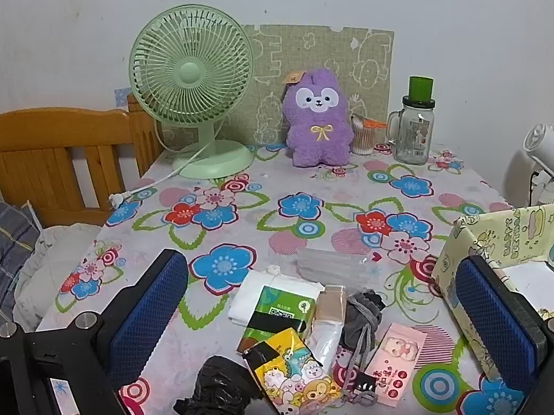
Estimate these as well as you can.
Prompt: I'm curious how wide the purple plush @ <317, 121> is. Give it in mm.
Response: 132 millimetres

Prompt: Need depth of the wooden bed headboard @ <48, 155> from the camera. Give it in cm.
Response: 66.8 centimetres

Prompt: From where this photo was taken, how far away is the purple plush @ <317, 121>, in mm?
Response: 655 millimetres

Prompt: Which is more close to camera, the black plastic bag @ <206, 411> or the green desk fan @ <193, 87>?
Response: The black plastic bag

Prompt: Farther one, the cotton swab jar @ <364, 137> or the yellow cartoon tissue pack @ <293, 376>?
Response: The cotton swab jar

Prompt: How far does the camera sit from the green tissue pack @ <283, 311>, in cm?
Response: 27.0 centimetres

